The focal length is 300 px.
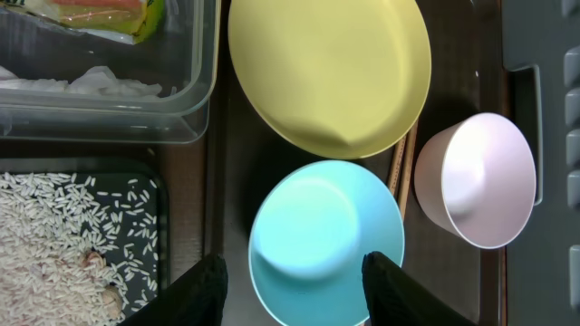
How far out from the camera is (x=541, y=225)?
0.299 m

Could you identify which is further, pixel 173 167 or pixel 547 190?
pixel 547 190

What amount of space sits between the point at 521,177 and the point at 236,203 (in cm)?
26.9

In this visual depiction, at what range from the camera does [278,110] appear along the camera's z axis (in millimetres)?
237

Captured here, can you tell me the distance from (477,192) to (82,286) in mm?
349

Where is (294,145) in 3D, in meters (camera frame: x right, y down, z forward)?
(0.001, -0.015, 0.244)

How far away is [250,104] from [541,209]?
0.311 meters

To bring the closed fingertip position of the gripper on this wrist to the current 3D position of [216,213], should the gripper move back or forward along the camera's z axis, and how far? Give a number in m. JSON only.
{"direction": "forward", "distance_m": 0.126}

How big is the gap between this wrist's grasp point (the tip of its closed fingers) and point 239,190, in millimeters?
139

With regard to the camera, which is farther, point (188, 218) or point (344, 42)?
point (344, 42)

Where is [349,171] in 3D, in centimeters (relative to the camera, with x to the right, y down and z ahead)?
(4.2, 0.6, 21.8)

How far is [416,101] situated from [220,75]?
17.4 centimetres

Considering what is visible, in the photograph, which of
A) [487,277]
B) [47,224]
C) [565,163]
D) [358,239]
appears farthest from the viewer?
[487,277]

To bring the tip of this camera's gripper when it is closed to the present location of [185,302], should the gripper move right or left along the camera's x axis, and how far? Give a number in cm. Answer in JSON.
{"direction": "left", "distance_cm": 2.4}

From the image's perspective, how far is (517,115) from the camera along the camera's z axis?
1.066ft

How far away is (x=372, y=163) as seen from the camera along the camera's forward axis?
0.271 m

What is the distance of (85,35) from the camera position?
0.636 ft

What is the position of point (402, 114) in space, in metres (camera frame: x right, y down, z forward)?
(0.101, -0.045, 0.269)

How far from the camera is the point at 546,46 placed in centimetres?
30.1

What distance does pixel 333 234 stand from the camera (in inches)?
9.88

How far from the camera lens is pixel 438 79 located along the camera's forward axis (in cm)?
30.2

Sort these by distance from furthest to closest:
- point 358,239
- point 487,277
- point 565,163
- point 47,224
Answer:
point 487,277
point 565,163
point 358,239
point 47,224

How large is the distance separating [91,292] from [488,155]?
35.5 cm

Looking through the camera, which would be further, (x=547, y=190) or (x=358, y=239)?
(x=547, y=190)

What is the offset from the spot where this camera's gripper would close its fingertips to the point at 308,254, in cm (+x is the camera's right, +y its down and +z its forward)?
(1.4, 4.2, 14.8)

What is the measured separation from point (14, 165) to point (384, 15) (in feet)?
0.993

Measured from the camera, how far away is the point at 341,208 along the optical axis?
0.831ft
